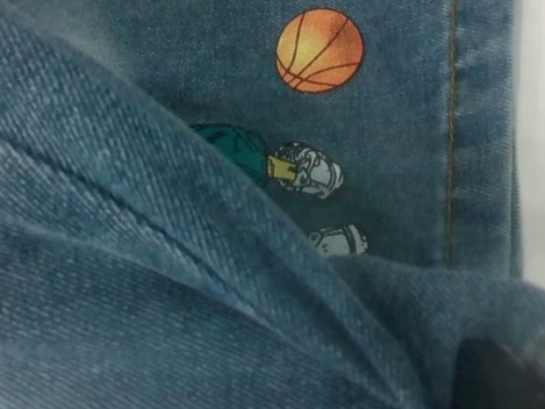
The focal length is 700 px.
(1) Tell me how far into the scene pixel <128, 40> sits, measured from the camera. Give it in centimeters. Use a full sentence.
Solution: Pixel <128, 40> appears at a camera distance of 26.5 centimeters.
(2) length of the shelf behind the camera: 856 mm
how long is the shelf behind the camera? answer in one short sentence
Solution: the shelf behind the camera is 856 mm long.
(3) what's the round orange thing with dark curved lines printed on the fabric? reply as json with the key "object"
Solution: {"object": "basketball"}
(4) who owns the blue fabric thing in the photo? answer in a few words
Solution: can't tell from the photo
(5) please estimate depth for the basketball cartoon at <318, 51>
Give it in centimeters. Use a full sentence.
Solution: The basketball cartoon at <318, 51> has a depth from the camera of 25.4 centimeters.
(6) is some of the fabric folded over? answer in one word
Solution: yes
